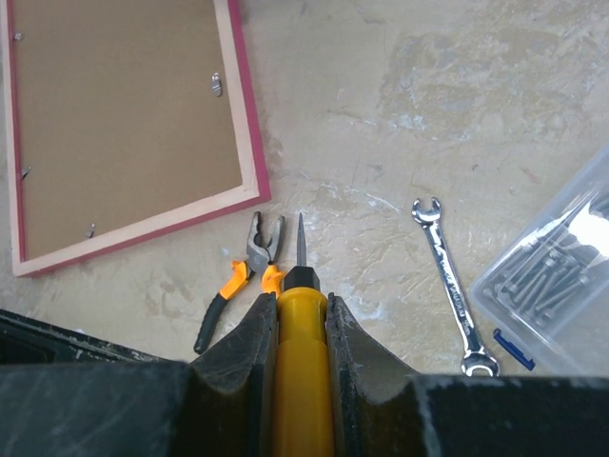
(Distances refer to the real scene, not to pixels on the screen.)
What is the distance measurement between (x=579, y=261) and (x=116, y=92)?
446 mm

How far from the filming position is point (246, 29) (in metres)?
0.389

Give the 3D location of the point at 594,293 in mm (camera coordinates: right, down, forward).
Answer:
(177, 40, 247)

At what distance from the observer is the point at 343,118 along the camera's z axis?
1.107 ft

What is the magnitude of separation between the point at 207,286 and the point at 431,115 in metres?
0.238

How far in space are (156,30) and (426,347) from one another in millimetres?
397

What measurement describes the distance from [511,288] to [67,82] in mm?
506

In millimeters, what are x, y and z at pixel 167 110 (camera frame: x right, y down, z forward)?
(-133, -115, 406)

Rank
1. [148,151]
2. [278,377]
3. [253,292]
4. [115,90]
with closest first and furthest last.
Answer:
[278,377] < [253,292] < [148,151] < [115,90]

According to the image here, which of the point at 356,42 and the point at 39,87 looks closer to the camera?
the point at 356,42

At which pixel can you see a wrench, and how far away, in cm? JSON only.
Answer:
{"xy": [450, 286], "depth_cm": 28.7}

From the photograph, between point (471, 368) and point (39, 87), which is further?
point (39, 87)

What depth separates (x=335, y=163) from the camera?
1.104ft

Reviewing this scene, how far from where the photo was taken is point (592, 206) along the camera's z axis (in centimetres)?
25.4

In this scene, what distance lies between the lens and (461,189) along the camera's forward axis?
0.961 feet

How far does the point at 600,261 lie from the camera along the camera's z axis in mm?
247

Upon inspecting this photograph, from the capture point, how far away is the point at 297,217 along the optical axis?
346 mm

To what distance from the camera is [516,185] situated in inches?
10.94

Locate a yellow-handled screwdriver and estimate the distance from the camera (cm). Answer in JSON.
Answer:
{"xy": [304, 380], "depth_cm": 10.0}
